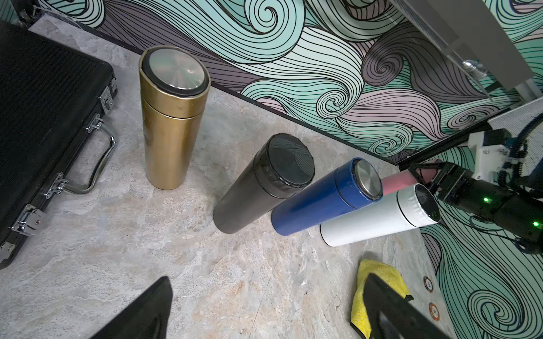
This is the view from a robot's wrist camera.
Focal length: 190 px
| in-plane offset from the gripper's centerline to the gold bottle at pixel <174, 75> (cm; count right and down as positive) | [-8.8, -8.4] |
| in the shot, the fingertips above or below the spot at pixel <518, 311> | above |
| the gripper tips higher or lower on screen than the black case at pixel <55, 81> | lower |
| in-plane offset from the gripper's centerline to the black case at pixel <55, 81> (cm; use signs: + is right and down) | [-30.8, -7.5] |
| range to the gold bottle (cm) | 17.9 |
